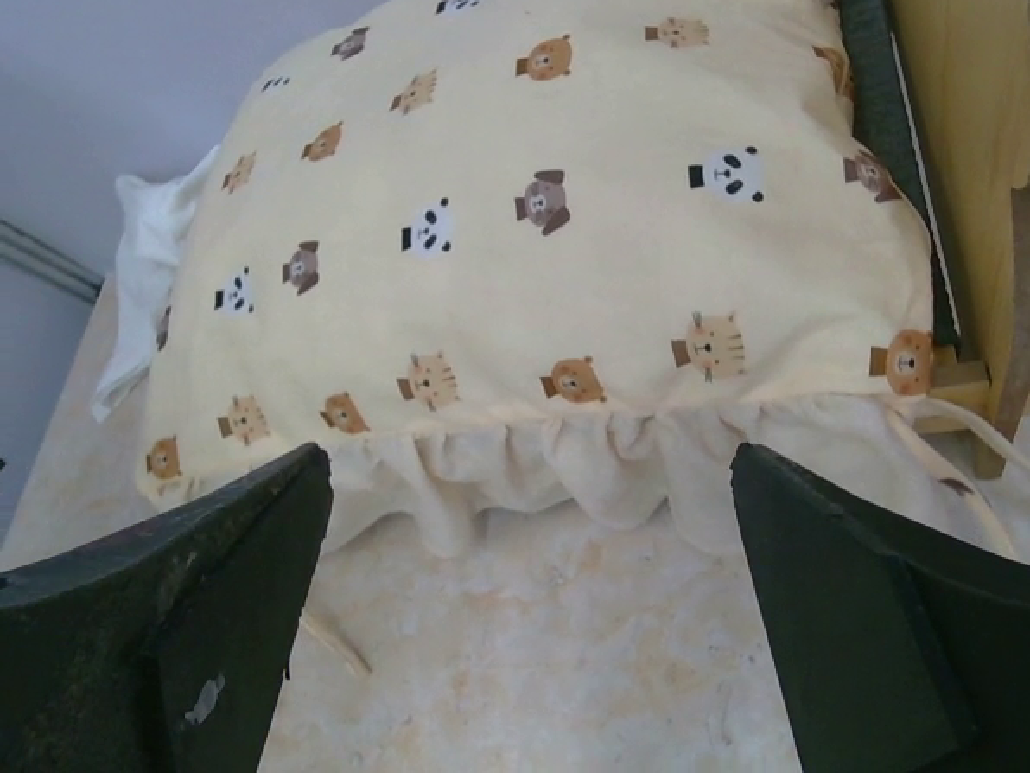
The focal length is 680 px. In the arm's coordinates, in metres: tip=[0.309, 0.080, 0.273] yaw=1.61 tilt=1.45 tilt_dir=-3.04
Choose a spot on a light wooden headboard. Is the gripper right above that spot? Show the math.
Light wooden headboard: at (985, 11)
Going straight down, the gripper lands at: (768, 642)
Gap right in the picture ≈ 0.126 m
Gap up in the picture ≈ 0.119 m
Picture right, in the arm's axes = (cos(yaw), sin(yaw)) = (cos(1.61), sin(1.61)) = (-0.039, 0.999)
Picture up, in the arm's axes = (-sin(yaw), cos(yaw)) = (-0.999, -0.039)
Move = gap right * picture right + gap up * picture up = 0.126 * (-0.039, 0.999) + 0.119 * (-0.999, -0.039) = (-0.124, 0.121) m
New position = tip + move = (0.309, 0.080) + (-0.124, 0.121) = (0.185, 0.201) m
Length of the move = sqrt((-0.124)^2 + 0.121^2) = 0.173 m
Lined up (within 0.02 m)? 0.173 >= 0.02, so no
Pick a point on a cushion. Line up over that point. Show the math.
Cushion: at (555, 215)
Going straight down, the gripper lands at: (768, 642)
Gap right in the picture ≈ -0.033 m
Gap up in the picture ≈ 0.156 m
Picture right, in the arm's axes = (cos(yaw), sin(yaw)) = (cos(1.61), sin(1.61)) = (-0.039, 0.999)
Picture up, in the arm's axes = (-sin(yaw), cos(yaw)) = (-0.999, -0.039)
Move = gap right * picture right + gap up * picture up = -0.033 * (-0.039, 0.999) + 0.156 * (-0.999, -0.039) = (-0.155, -0.039) m
New position = tip + move = (0.309, 0.080) + (-0.155, -0.039) = (0.154, 0.041) m
Length of the move = sqrt((-0.155)^2 + (-0.039)^2) = 0.160 m
Lined up already (within 0.02 m)? 0.160 >= 0.02, so no
